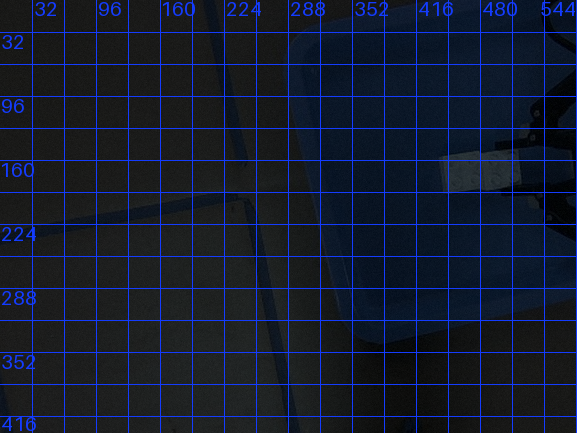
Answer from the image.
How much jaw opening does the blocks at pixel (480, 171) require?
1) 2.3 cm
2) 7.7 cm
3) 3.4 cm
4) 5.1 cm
3
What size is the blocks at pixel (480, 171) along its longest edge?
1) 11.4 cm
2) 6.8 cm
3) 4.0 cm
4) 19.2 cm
2
